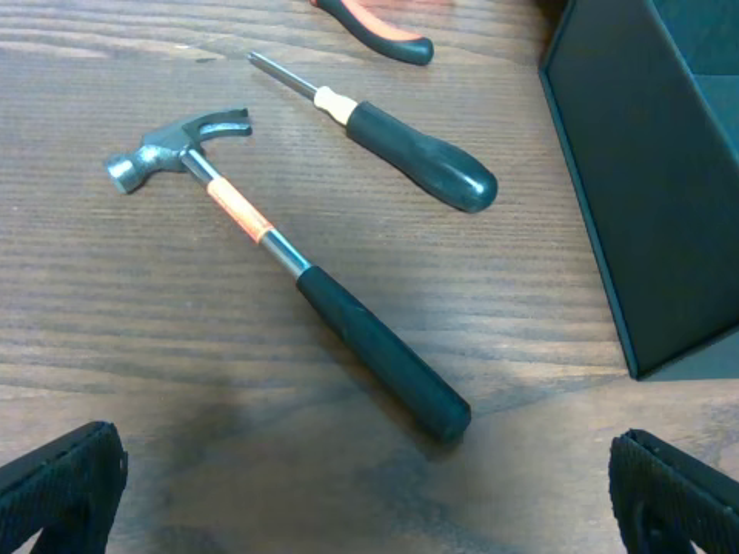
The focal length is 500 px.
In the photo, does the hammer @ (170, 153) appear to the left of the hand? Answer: Yes
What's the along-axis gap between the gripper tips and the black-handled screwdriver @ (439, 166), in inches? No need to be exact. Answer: I'd say 6 in.
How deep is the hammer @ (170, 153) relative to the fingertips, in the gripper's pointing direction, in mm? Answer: 147 mm more.
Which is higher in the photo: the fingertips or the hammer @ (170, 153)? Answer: In the photo, the hammer @ (170, 153) appears higher than the fingertips.
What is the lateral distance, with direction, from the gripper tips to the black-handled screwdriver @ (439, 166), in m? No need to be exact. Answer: Approximately 0.03 m right.
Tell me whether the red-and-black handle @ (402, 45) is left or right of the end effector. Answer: Should be right.
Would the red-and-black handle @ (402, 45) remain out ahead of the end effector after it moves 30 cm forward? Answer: No
